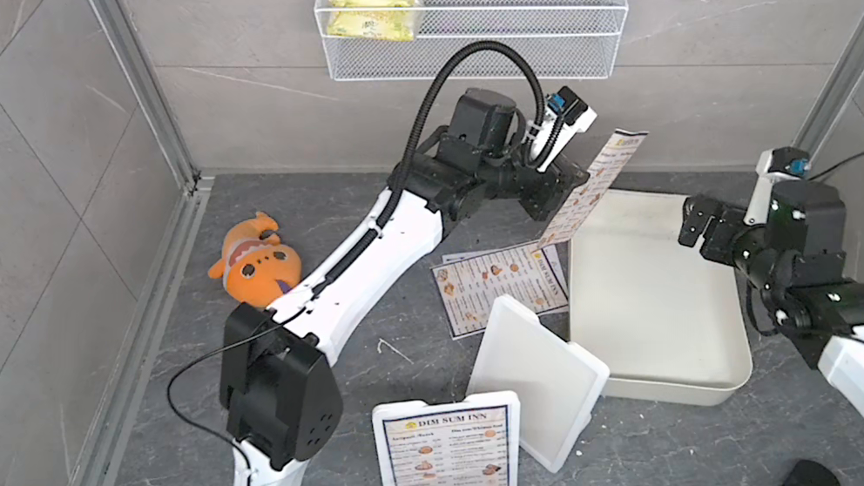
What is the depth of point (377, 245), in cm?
57.6
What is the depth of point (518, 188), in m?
0.72
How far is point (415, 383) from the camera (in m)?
0.95
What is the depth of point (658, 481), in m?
0.87
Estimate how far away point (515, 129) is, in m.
0.69
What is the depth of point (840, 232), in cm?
59.2
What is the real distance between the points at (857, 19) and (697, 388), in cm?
65.5
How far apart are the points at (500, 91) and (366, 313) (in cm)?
28.8
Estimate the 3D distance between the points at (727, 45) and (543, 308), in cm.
53.8
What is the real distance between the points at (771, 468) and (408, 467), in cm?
50.5
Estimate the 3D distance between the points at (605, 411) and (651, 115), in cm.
53.0
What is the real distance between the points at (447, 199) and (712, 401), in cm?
56.9
